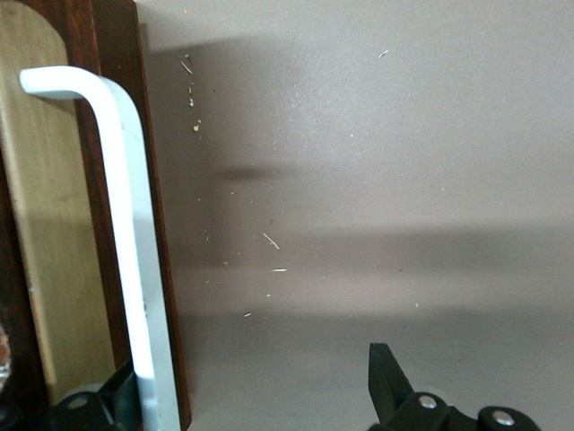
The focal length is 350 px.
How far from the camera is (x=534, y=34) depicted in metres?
0.207

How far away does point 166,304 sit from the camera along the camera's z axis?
26.7 cm

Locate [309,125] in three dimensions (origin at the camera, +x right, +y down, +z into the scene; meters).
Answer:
(0.014, -0.066, 0.244)

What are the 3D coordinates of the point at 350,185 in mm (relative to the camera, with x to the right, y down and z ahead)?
(43, -24, 245)

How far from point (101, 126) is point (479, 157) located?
21.6cm

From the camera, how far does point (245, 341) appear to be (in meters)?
0.284

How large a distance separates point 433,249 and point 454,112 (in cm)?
9.1

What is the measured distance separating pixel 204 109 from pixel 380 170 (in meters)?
0.136

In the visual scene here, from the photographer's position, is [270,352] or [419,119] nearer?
[419,119]

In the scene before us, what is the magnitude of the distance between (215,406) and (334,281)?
15.7 cm

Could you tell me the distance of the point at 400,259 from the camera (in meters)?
0.246

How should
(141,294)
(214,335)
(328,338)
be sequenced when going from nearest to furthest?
1. (141,294)
2. (328,338)
3. (214,335)

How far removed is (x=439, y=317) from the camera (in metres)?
0.247

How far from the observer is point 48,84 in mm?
120

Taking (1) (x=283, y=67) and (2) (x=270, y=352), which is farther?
(2) (x=270, y=352)

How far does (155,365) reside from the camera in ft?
0.409

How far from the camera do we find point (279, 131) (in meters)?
0.250

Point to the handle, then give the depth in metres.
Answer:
(126,225), 0.116 metres
